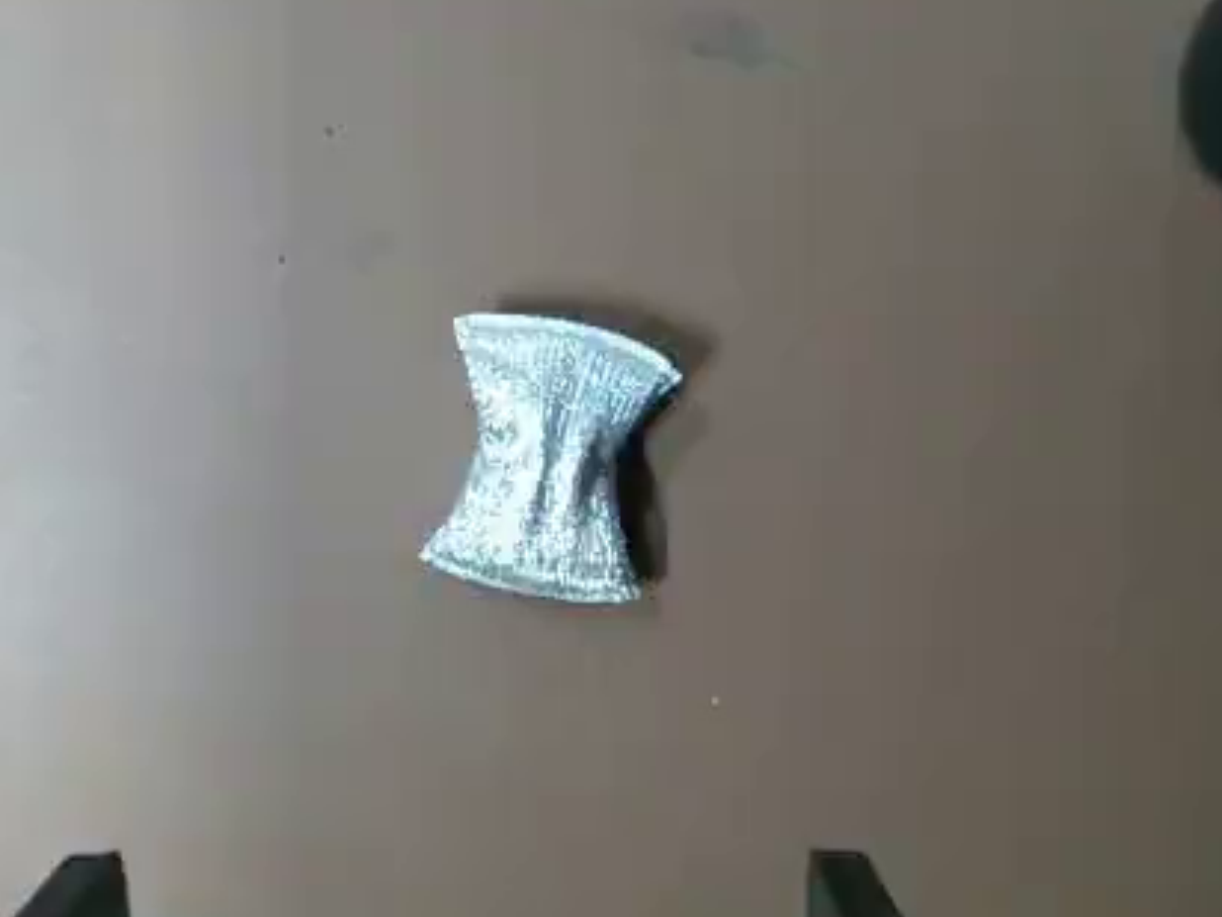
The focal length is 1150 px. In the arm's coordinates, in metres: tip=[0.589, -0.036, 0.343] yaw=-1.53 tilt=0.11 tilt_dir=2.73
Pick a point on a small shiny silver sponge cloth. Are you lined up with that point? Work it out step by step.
Small shiny silver sponge cloth: at (559, 390)
Going straight down, the gripper lands at: (560, 428)
Offset right in the picture ≈ 0.000 m
Offset up in the picture ≈ 0.015 m
Picture right, in the arm's axes = (cos(yaw), sin(yaw)) = (cos(-1.53), sin(-1.53)) = (0.041, -0.999)
Picture up, in the arm's axes = (-sin(yaw), cos(yaw)) = (0.999, 0.041)
Move = offset right · picture right + offset up · picture up = 0.000 · (0.041, -0.999) + 0.015 · (0.999, 0.041) = (0.015, 0.001) m
New position = tip + move = (0.589, -0.036) + (0.015, 0.001) = (0.604, -0.035) m
Distance to move = √(0.015² + 0.001²) = 0.015 m
Lined up (within 0.02 m)? 0.015 < 0.02, so yes
